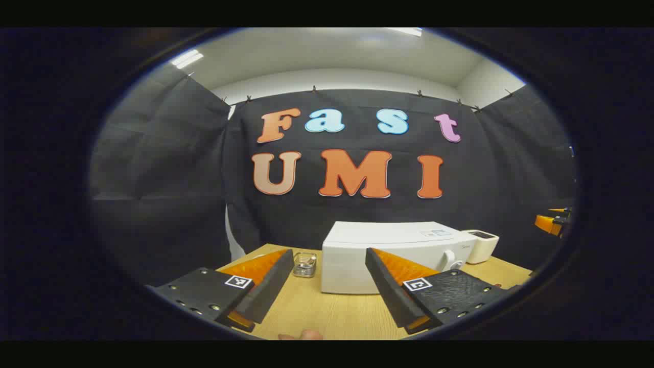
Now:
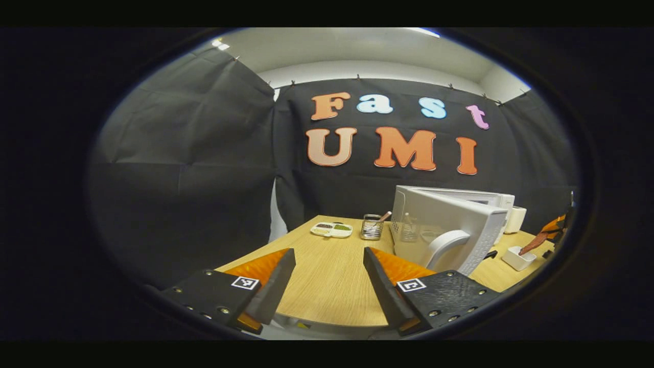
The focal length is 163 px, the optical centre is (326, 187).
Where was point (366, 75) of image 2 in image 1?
[323, 86]
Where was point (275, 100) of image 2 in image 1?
[228, 119]
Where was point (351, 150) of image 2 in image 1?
[295, 177]
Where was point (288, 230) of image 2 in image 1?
[245, 252]
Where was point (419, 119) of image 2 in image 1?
[374, 137]
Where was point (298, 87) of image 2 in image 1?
[251, 104]
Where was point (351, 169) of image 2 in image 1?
[297, 197]
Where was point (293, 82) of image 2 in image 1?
[249, 97]
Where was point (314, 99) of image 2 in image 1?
[264, 118]
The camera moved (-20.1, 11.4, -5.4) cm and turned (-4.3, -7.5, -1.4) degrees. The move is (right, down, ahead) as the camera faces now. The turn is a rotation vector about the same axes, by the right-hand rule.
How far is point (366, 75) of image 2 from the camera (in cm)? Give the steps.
In image 1: (323, 86)
Lens distortion: too large to triangulate
Depth by eye ≈ 98.4 cm
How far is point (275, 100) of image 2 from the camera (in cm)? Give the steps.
In image 1: (228, 119)
Lens distortion: too large to triangulate
Depth by eye ≈ 113.0 cm
